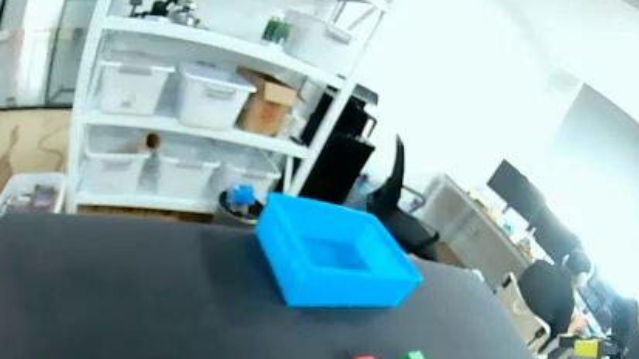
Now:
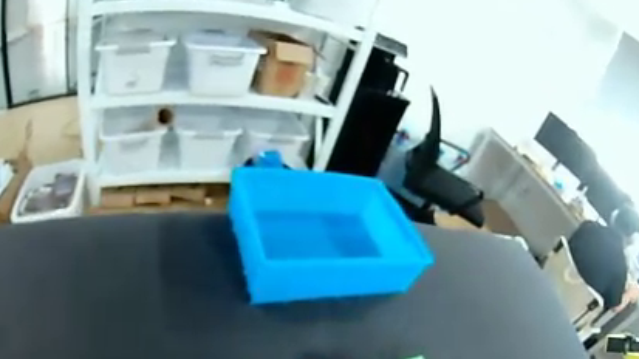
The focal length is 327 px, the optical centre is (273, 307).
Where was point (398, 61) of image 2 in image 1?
[368, 108]
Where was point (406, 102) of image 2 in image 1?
[371, 148]
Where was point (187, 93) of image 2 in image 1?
[177, 121]
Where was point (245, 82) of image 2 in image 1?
[231, 117]
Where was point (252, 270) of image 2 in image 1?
[290, 275]
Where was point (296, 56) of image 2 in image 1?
[281, 97]
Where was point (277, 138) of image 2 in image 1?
[251, 174]
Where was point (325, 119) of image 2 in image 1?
[297, 159]
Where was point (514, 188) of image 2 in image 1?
[464, 230]
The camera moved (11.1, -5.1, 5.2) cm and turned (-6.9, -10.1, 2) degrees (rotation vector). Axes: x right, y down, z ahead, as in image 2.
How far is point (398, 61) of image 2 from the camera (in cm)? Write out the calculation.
Same point in image 1: (368, 108)
Lens distortion: too large to triangulate
Depth by eye: about 149.4 cm
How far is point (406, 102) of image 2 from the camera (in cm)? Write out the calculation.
Same point in image 1: (371, 148)
Lens distortion: too large to triangulate
Depth by eye: about 136.0 cm
